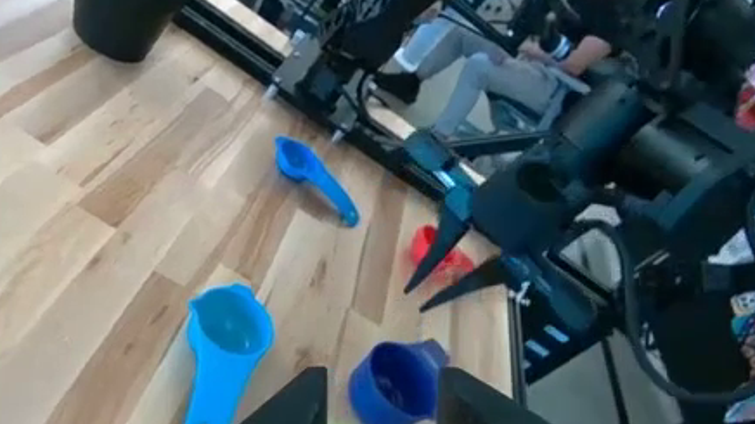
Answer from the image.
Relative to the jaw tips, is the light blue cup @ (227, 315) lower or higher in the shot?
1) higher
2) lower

1)

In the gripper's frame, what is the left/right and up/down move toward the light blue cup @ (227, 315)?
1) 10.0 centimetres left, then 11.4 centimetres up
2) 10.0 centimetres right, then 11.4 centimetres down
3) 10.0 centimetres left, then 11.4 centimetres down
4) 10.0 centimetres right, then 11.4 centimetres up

3)

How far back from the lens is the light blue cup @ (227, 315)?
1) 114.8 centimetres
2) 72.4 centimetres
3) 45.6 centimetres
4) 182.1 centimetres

3)

